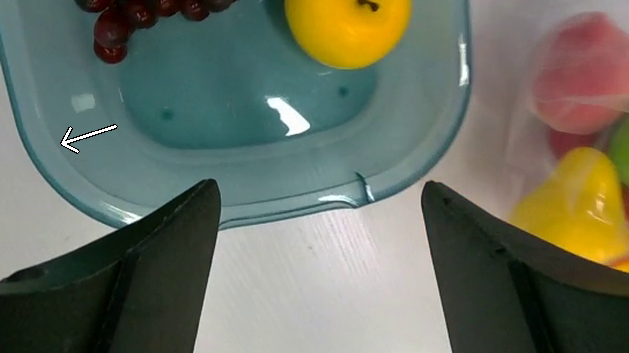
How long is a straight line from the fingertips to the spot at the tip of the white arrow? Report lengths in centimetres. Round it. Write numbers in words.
sixteen centimetres
